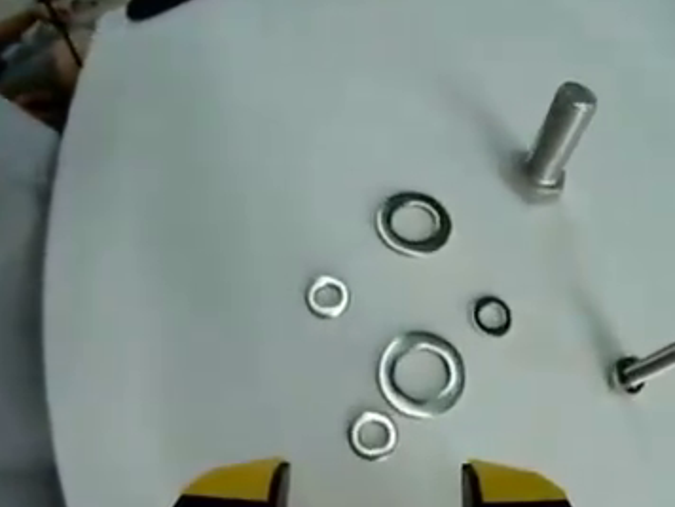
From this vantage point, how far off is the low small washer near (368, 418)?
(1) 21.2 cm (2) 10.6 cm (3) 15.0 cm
(3) 15.0 cm
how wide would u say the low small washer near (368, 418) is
1.8 cm
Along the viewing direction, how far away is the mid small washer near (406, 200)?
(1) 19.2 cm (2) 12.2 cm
(1) 19.2 cm
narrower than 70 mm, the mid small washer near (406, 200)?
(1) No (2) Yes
(2) Yes
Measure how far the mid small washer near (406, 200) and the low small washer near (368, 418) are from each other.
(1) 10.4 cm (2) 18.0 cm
(1) 10.4 cm
